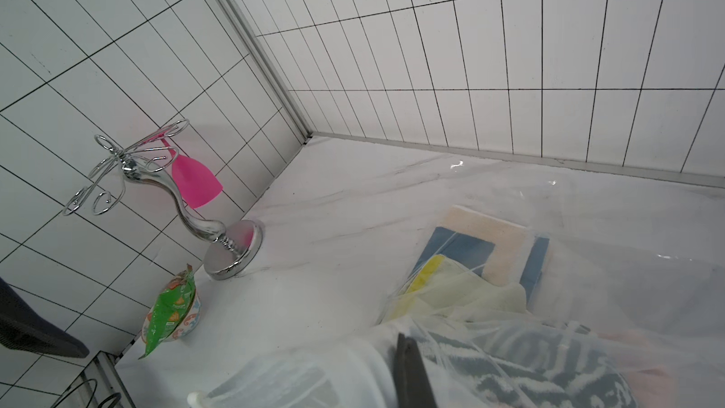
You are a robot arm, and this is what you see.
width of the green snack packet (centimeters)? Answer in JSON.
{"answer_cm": 5.8}
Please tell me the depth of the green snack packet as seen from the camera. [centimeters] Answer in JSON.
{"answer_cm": 54.8}
